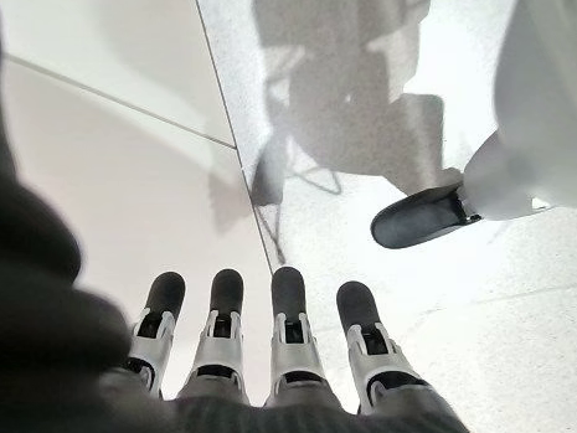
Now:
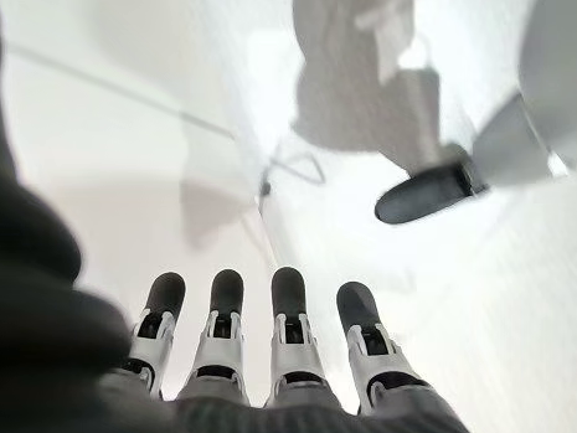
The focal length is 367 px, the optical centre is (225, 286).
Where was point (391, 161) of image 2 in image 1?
[391, 183]
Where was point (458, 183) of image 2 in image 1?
[453, 209]
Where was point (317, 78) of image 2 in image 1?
[322, 97]
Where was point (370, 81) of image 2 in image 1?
[373, 102]
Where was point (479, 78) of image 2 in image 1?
[481, 107]
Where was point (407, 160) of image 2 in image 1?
[406, 183]
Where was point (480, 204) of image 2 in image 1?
[474, 230]
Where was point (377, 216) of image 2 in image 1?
[374, 237]
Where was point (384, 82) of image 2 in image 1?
[390, 103]
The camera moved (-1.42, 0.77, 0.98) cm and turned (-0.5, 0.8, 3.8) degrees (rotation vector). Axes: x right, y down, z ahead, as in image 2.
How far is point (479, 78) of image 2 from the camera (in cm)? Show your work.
In image 1: (481, 107)
Lens distortion: small
Without the rotation = (481, 107) rotated by (0.5, -0.8, -3.8) degrees = (462, 88)
Shift in x = 462 - 479 = -17 px
Pixels from centre = 462 - 225 = 237 px
Depth = (focal length * move right - pixels from centre * move ahead) / shift = (367 * (-1.42) - 237 * 0.98) / (-17) = (-521.14 - 232.26) / (-17) = -753.4 / (-17) = 44.3 cm
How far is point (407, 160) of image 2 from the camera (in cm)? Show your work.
In image 1: (406, 183)
Lens distortion: small
Without the rotation = (406, 183) rotated by (0.5, -0.8, -3.8) degrees = (393, 169)
Shift in x = 393 - 407 = -14 px
Pixels from centre = 393 - 225 = 168 px
Depth = (focal length * move right - pixels from centre * move ahead) / shift = (367 * (-1.42) - 168 * 0.98) / (-14) = (-521.14 - 164.64) / (-14) = -685.78 / (-14) = 49.0 cm
